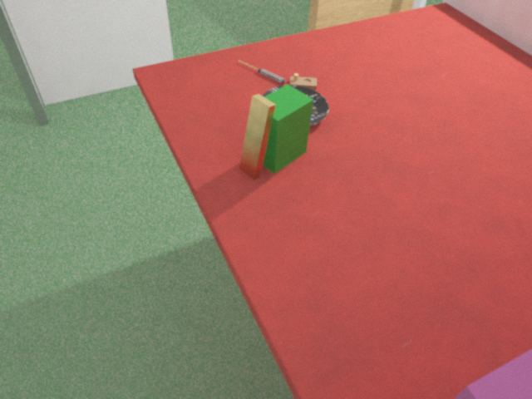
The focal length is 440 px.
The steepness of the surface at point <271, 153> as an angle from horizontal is 90 degrees.
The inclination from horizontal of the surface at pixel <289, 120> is 90 degrees.
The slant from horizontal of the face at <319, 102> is 37 degrees.
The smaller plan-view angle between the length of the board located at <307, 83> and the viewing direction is 89 degrees.
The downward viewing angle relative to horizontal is 48 degrees.
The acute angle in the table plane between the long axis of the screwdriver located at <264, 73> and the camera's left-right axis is 38 degrees.
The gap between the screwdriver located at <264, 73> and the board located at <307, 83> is 1.1 centimeters.
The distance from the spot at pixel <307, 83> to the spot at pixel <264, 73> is 10.7 centimeters.
